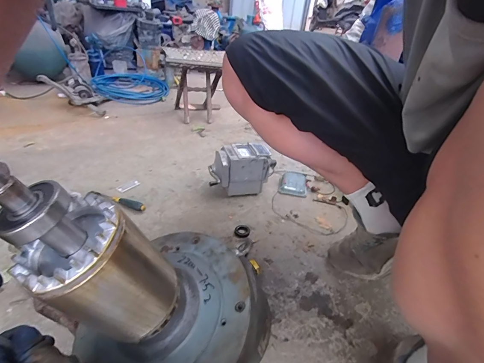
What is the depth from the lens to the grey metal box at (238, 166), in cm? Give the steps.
Edge pixels: (208, 167), (275, 167)
Physical size parallel to the image plane ≈ 20.3 cm
Size in the image = 275 - 208 = 67 px
Focal length ≈ 290 px
Distance from the camera = focal length × physical size / size in the image = 290 × 20.3 / 67 = 87.9 cm
